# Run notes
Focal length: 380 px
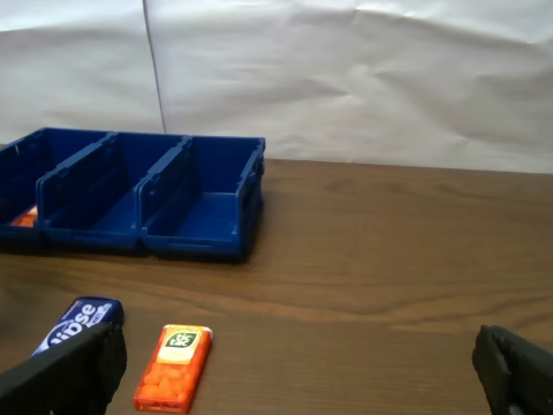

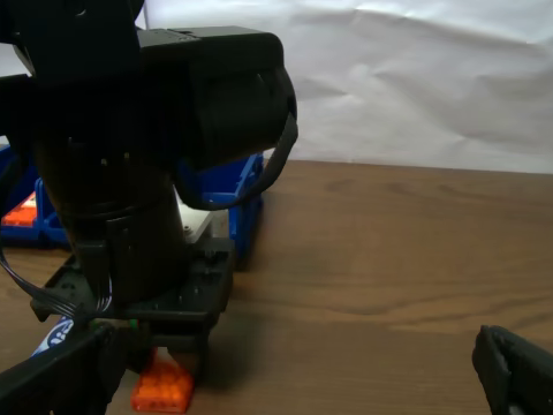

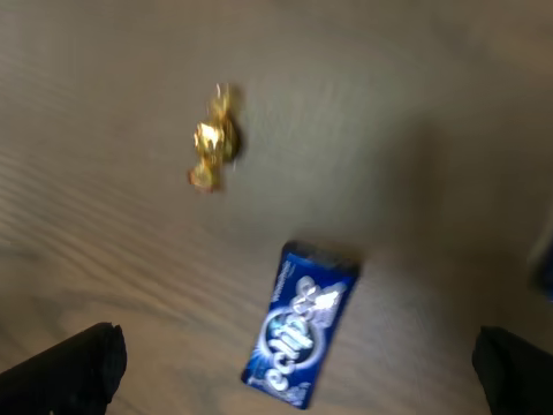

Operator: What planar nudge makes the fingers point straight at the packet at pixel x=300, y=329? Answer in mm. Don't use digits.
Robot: three millimetres left, sixty-three millimetres down
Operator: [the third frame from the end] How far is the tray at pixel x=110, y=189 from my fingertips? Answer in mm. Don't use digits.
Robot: four hundred forty-four millimetres
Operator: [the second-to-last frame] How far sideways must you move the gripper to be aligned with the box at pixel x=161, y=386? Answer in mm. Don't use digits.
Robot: ninety-seven millimetres left
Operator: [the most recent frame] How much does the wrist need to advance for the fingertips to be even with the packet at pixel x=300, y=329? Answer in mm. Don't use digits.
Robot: sixty-one millimetres
